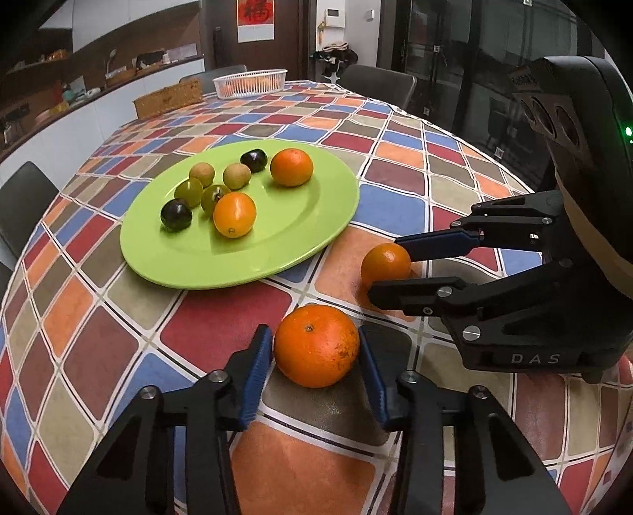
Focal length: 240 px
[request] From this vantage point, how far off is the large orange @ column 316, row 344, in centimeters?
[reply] It's about 9.8 cm away.
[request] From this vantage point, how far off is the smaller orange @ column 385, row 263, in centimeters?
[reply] It's about 13.7 cm away.
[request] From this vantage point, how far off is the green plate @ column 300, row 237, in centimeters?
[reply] It's about 16.2 cm away.
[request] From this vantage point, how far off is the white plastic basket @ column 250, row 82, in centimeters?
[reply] It's about 60.3 cm away.
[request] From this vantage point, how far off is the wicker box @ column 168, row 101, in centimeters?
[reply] It's about 57.9 cm away.
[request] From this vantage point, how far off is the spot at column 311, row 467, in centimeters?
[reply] It's about 8.7 cm away.
